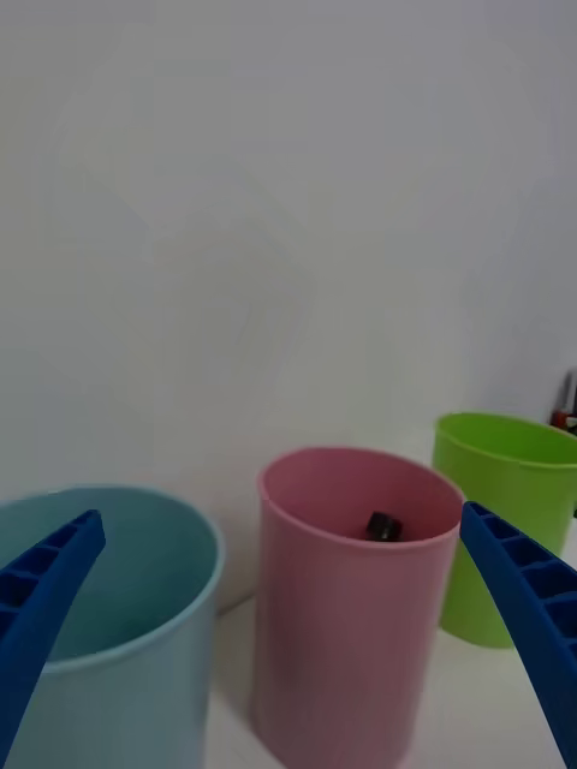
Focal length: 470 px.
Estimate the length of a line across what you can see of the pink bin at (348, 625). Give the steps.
True span ≈ 14.1 cm
Edge pixels: (256, 605), (439, 612)
Span in pixels = √((439 − 256)² + (612 − 605)²) = 183 px
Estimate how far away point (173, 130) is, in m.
0.357
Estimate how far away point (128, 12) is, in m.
0.315
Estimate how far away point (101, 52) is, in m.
0.309
